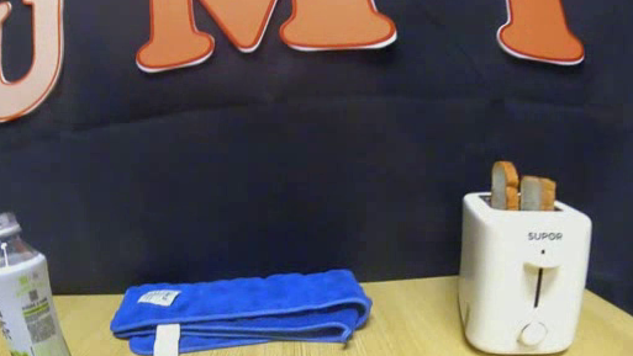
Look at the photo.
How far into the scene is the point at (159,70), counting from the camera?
563 millimetres.
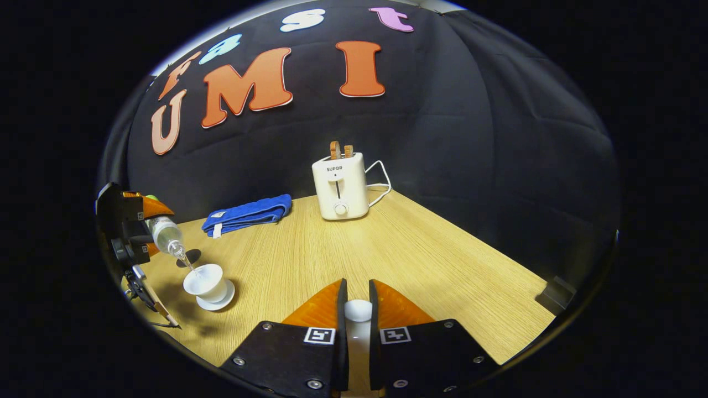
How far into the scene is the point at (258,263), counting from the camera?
303 millimetres.
